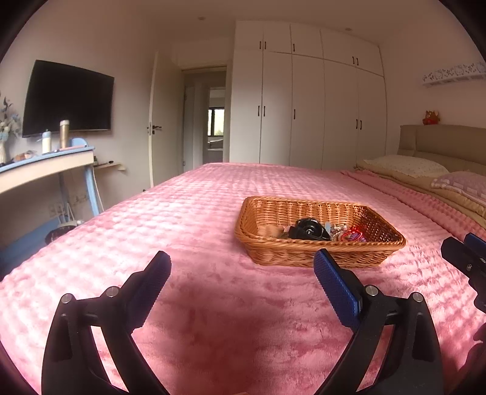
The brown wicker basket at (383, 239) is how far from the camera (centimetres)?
27.4

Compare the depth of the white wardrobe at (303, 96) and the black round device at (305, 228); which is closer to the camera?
black round device

